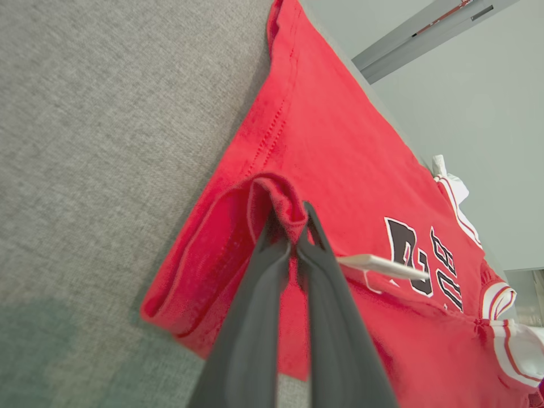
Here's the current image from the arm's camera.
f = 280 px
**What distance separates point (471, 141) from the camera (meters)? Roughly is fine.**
0.63 meters

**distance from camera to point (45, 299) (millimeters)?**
83 millimeters

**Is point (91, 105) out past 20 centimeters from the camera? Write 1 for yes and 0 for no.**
0

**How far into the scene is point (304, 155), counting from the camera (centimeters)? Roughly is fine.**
17 centimeters

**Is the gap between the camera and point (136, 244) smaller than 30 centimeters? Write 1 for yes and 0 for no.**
1

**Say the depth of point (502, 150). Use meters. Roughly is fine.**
0.62 meters

